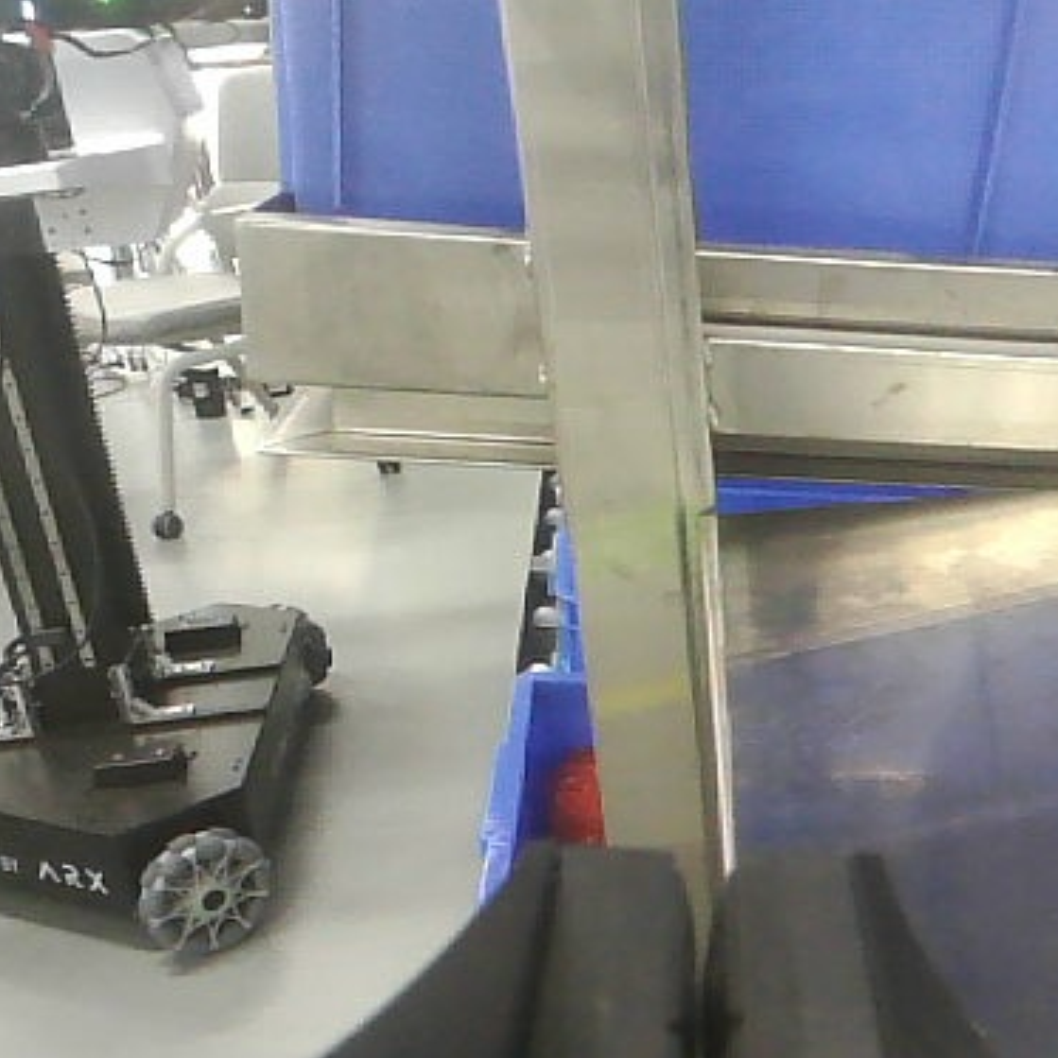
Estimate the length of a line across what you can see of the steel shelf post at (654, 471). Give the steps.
Physical size ≈ 6.4 cm
Opposite edges: (562, 481), (714, 466)
Apparent size = √((714 − 562)² + (481 − 466)²) = 153 px
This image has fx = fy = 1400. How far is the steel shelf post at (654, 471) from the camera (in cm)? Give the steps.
Depth = focal length × physical size / apparent size = 1400 × 6.4 / 153 = 58.6 cm
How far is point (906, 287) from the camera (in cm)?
60.8
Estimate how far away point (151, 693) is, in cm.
190.3
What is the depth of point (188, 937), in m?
1.602
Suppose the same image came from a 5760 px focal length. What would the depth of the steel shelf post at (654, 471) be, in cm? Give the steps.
Depth = focal length × physical size / apparent size = 5760 × 6.4 / 153 = 240.9 cm
